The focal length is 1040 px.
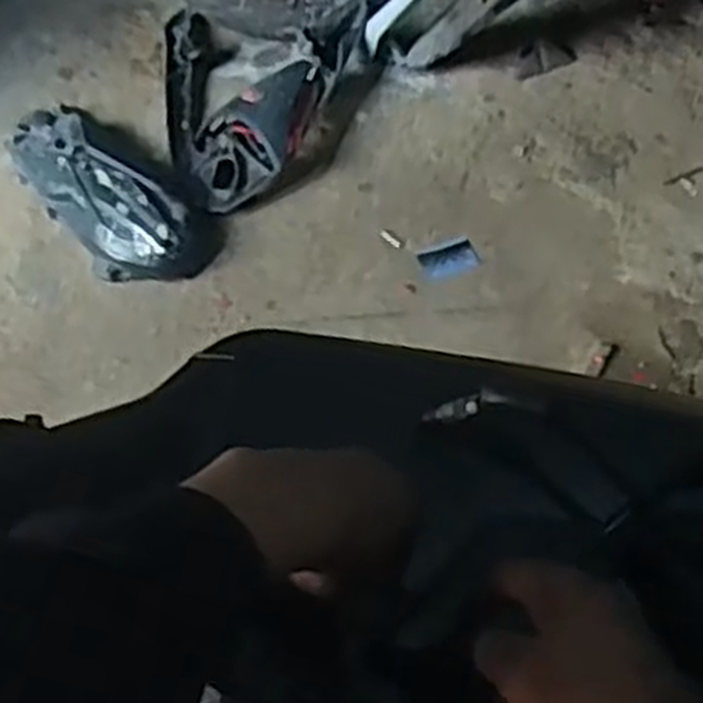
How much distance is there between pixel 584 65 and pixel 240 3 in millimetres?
586

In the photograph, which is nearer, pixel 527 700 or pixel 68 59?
pixel 527 700

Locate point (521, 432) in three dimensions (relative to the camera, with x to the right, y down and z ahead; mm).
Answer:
(96, 46, 577)

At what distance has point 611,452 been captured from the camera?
1.865 ft

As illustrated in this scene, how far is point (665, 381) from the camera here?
1491 mm

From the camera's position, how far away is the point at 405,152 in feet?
5.61

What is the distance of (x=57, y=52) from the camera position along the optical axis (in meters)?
1.89

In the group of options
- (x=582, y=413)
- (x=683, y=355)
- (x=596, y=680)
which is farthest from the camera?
(x=683, y=355)

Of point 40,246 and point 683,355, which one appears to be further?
point 40,246

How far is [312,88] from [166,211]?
31.6cm

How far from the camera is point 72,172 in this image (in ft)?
5.56

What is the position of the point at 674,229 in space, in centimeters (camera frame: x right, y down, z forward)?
(49.6, -18.5, 158.5)

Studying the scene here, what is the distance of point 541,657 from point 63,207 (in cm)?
144.8

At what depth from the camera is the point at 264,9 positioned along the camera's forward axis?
1.84 m

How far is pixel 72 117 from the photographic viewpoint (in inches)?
70.15

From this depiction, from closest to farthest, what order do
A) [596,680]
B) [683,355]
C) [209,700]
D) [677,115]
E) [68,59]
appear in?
[596,680]
[209,700]
[683,355]
[677,115]
[68,59]

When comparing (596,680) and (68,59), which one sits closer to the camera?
(596,680)

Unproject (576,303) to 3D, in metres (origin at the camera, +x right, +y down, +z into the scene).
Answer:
(0.340, -0.071, 1.558)

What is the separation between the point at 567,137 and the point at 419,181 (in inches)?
9.75

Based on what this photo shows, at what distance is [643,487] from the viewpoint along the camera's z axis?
22.65 inches

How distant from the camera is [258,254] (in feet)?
5.47

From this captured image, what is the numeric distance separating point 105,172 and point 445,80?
571 mm

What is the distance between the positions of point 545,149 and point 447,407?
1.17 meters
